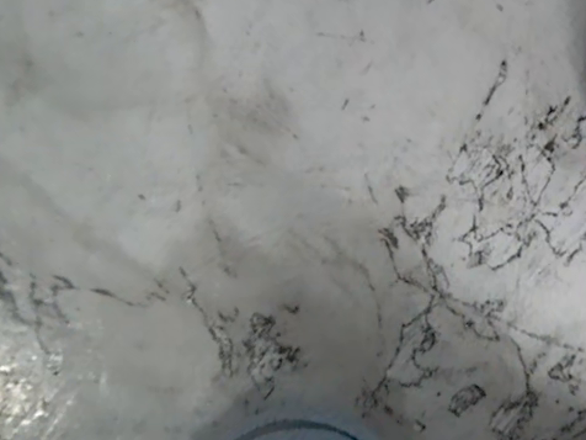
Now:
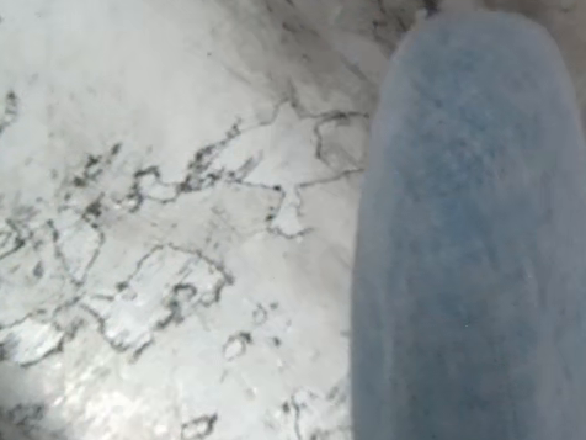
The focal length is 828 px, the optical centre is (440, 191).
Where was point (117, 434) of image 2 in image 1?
[552, 323]
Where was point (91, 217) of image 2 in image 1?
[547, 152]
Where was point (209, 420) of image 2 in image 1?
out of view
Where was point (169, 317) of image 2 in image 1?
out of view
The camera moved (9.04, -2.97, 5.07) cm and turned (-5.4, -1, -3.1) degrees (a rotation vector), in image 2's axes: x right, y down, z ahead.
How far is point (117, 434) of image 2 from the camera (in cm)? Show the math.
Match in image 1: (552, 323)
Lens distortion: small, but non-square pixels can throw off triangulation
Depth by eye ≈ 15.4 cm
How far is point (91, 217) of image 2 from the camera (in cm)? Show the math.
Match in image 1: (547, 152)
Lens distortion: small
Corrected for the turn = (547, 152) rotated by (5.4, 1, 3.1) degrees = (567, 79)
Shift in x = 567 - 91 = 476 px
Pixels from centre = 567 - 440 = 127 px
Depth = (focal length · move right - pixels from centre · move ahead) / shift = (828 · 9.04 - 127 · 5.07) / 476 = (7485.12 - 643.89) / 476 = 6841.23 / 476 = 14.4 cm
